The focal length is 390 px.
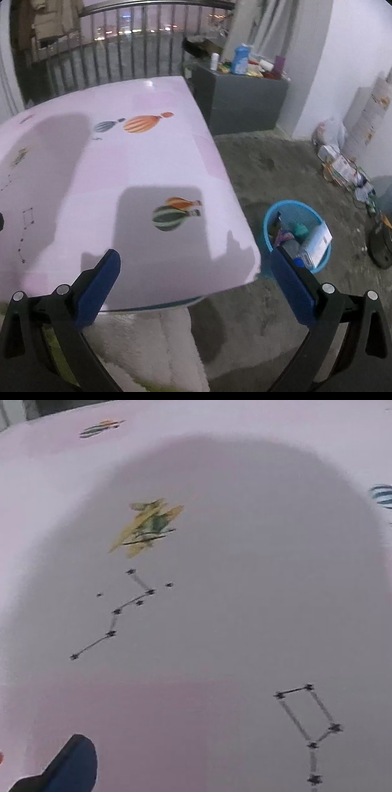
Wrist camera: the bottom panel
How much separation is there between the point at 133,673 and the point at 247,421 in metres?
0.322

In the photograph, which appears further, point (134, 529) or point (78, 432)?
point (78, 432)

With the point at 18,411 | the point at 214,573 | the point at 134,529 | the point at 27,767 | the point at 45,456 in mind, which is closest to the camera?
the point at 27,767

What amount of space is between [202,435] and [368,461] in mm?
173

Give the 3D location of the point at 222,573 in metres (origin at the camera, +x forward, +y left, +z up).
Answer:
(0.251, -0.017, 0.015)

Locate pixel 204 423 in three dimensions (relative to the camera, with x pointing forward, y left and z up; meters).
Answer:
(0.414, -0.004, 0.196)

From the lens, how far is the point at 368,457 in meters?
0.334

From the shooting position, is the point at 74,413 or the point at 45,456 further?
the point at 74,413

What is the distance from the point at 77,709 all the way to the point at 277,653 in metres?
0.113

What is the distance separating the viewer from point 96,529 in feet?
0.990

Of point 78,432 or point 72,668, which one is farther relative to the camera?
point 78,432

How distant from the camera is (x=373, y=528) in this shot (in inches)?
10.40

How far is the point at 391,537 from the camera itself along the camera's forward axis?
25.5cm

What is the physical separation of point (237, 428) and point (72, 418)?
0.251m

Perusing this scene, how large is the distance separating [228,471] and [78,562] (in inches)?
6.06

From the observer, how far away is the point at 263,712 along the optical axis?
7.15 inches

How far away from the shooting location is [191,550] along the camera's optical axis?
0.270m

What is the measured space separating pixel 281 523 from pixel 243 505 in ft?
0.121

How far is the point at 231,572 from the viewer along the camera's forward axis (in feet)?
0.819

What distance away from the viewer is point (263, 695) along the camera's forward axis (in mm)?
188

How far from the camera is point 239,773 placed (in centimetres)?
16.2

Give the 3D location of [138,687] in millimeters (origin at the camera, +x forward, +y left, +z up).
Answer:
(201, 31, -48)

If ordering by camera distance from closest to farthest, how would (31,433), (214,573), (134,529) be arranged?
1. (214,573)
2. (134,529)
3. (31,433)
